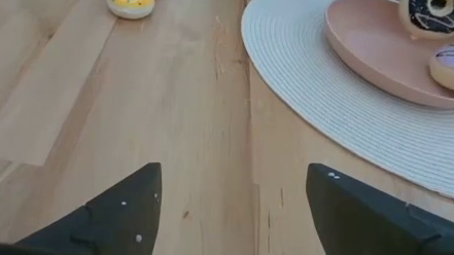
**To aim at the chocolate donut located at (440, 8), where should the TCP go, across and up or down (inches)? Round it.**
right: 10 inches, then up: 2 inches

**How far ahead along the tool axis is the chocolate donut located at (440, 8) from the TCP (inches)? Round it.**
11 inches

